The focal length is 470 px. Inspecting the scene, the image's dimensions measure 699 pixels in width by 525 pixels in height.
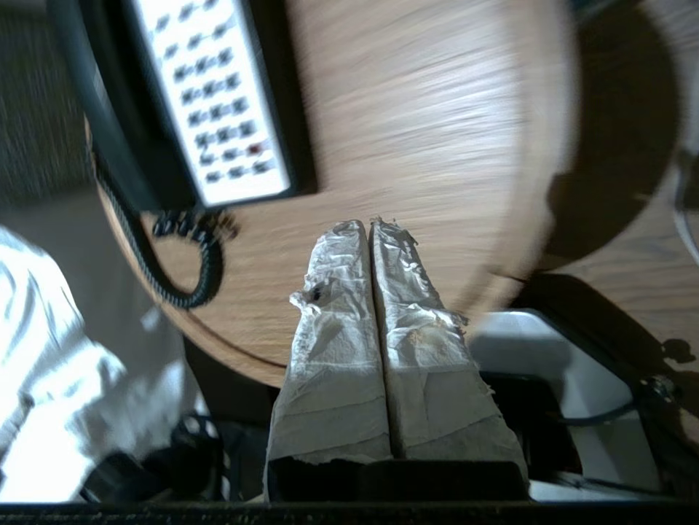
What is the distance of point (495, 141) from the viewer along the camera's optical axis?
265mm

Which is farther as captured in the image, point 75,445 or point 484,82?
point 75,445

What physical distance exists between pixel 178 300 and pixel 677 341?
80.6 centimetres

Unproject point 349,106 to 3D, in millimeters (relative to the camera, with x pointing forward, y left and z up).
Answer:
(302, 1, 100)

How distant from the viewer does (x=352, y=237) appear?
11.2 cm

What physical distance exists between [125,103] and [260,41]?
0.108 m

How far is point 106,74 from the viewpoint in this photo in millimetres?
304

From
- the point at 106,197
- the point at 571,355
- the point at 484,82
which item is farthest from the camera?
the point at 571,355

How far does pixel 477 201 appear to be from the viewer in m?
0.279

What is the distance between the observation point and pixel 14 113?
0.610 metres

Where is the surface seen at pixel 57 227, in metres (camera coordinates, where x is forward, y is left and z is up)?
(0.680, 0.440, 0.053)

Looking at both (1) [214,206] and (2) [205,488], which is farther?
(2) [205,488]

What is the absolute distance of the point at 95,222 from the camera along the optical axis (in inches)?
28.81

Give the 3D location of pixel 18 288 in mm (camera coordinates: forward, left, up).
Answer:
(629, 464, -36)

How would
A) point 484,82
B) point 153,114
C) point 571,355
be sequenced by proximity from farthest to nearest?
point 571,355 → point 153,114 → point 484,82

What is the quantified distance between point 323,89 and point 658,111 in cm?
63.4

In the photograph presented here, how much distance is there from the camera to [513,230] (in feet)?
0.886

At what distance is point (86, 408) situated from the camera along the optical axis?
0.706 m

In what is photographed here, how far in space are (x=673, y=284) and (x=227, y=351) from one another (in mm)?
727

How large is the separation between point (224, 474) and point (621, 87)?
826 millimetres

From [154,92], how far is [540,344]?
56.6 centimetres

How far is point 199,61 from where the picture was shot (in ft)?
0.984

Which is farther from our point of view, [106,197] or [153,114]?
[106,197]
